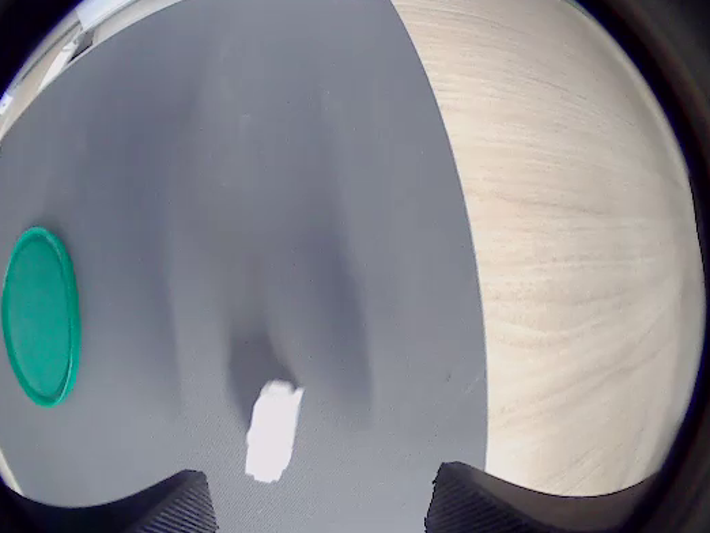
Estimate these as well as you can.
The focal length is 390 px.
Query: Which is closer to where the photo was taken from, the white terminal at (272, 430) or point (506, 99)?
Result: The white terminal at (272, 430).
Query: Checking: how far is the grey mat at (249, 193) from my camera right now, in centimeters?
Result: 12.2 cm.
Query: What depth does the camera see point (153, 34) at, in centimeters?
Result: 13.0 cm.
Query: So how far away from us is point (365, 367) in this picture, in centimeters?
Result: 11.7 cm.
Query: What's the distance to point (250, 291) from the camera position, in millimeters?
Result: 118 mm.
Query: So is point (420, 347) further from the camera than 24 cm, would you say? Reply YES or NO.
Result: NO.
